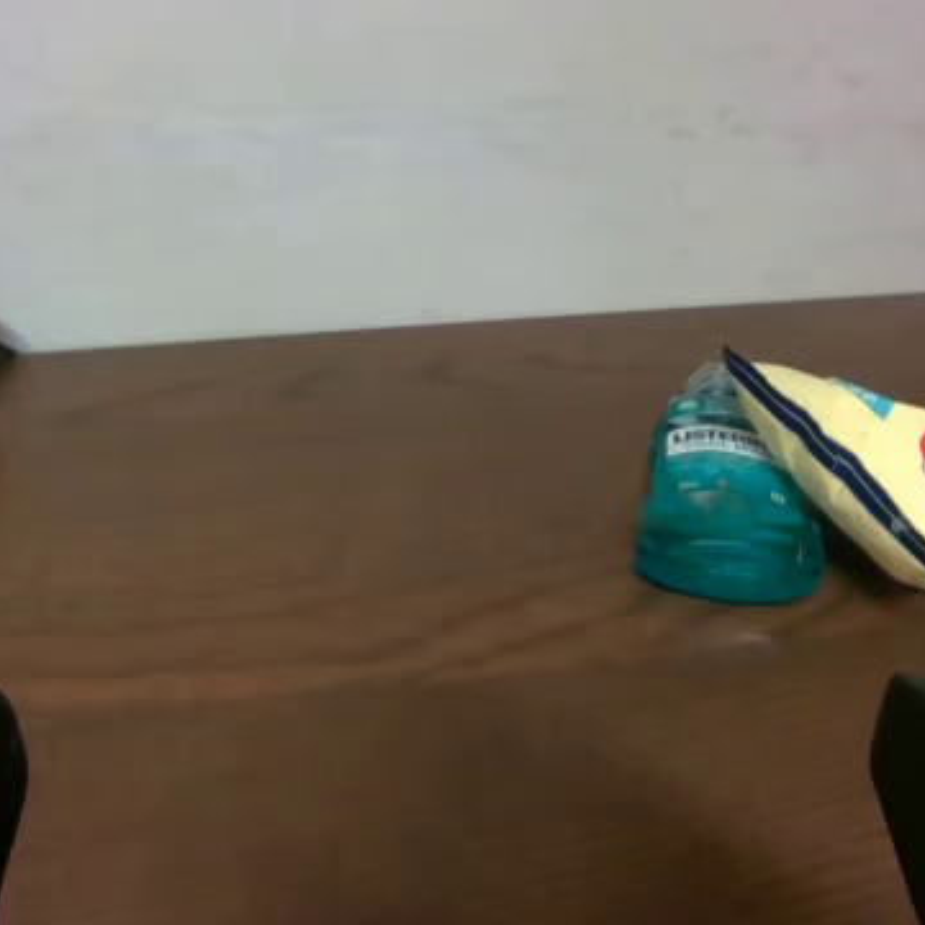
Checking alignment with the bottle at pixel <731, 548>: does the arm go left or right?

Right.

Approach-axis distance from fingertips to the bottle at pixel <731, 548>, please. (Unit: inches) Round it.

Approximately 9 inches.

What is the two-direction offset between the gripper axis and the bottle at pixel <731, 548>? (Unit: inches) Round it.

Right 5 inches, down 4 inches.

